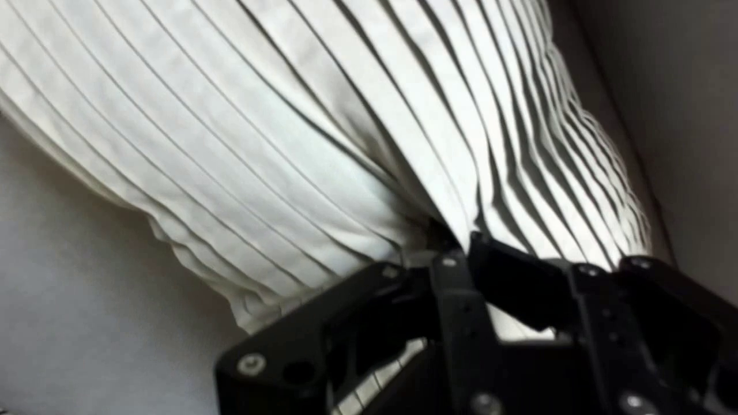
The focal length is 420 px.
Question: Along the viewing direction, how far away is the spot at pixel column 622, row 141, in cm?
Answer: About 40.3 cm.

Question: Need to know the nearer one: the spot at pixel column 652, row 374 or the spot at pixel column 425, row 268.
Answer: The spot at pixel column 652, row 374.

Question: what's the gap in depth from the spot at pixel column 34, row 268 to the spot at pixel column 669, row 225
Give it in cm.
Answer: About 8.3 cm.

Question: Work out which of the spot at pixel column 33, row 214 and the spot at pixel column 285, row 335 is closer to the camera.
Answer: The spot at pixel column 285, row 335.

